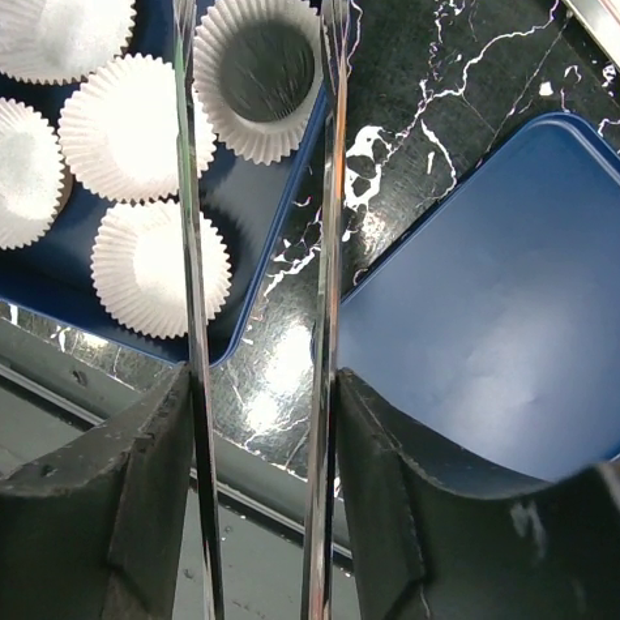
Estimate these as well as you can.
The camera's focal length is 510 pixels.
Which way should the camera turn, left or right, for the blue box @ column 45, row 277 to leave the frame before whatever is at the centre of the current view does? right
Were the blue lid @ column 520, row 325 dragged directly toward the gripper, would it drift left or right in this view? left
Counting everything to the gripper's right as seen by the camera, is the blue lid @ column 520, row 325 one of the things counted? yes
